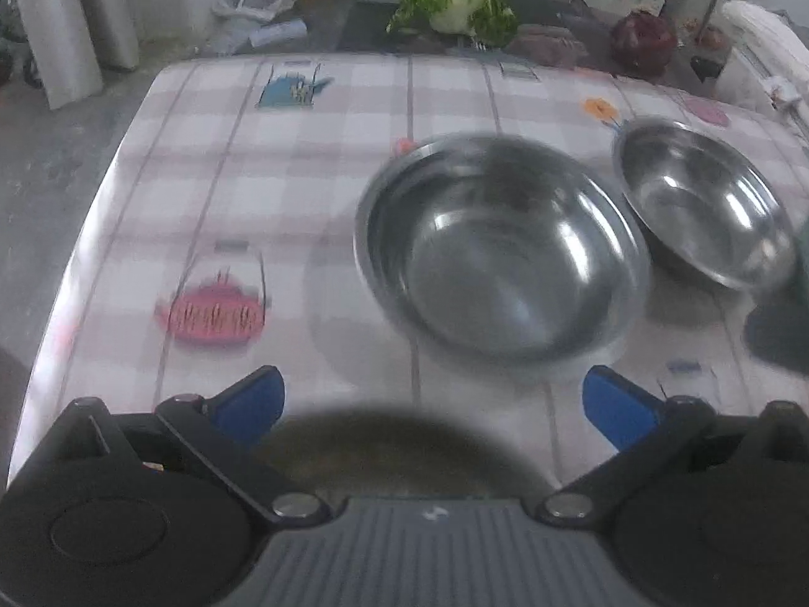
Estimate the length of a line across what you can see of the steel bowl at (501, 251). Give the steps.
Physical span ≈ 16.7 cm
Edges: (355, 221), (648, 280)
Span in the image = sqrt((648 - 355)^2 + (280 - 221)^2) = 299 px
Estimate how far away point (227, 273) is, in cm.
27.2
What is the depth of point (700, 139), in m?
0.34
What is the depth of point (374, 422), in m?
0.20
